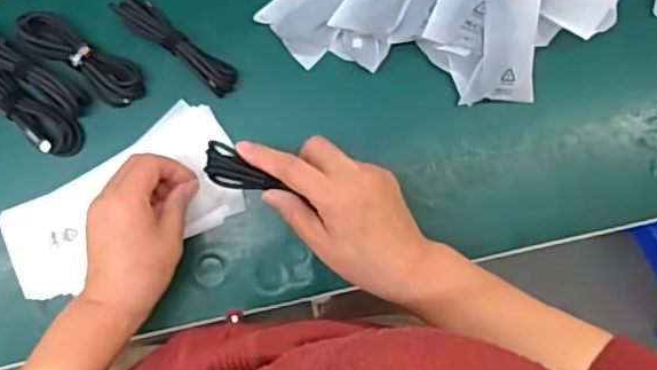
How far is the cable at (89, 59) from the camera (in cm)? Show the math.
Endpoints: (18, 18), (143, 97)
True size ≈ 11.8 cm
Size in pixels = √((143 − 18)² + (97 − 18)²) = 148 px
Focal length ≈ 670 px
Depth = focal length × true size ÷ size in pixels = 670 × 11.8 ÷ 148 = 53.4 cm
